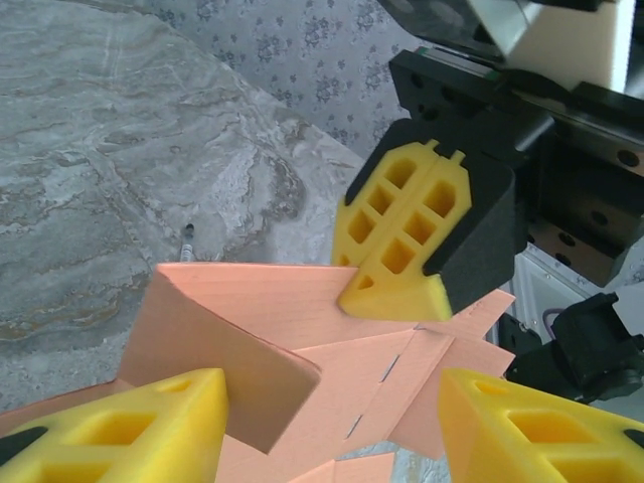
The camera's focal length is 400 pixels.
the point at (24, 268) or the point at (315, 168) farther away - the point at (315, 168)
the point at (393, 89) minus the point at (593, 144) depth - 0.51 metres
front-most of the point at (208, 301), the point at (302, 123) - the point at (208, 301)
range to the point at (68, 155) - 0.36 metres
